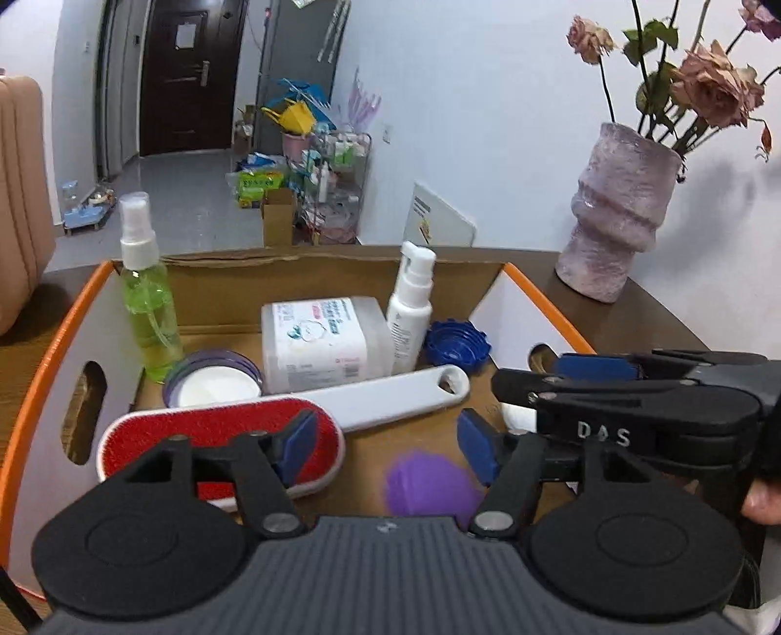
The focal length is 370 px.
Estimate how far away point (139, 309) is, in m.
0.180
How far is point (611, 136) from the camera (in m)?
0.355
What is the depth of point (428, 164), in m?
1.269
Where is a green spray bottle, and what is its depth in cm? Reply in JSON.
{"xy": [145, 276], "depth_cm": 17.4}
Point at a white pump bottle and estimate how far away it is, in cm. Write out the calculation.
Position in the image: (408, 307)
Edge pixels: (388, 305), (431, 314)
Apparent size = √((431 - 388)² + (314 - 305)²) = 44 px
Actual size ≈ 2.9 cm
Distance = focal length · actual size / apparent size = 370 · 2.9 / 44 = 24.4 cm
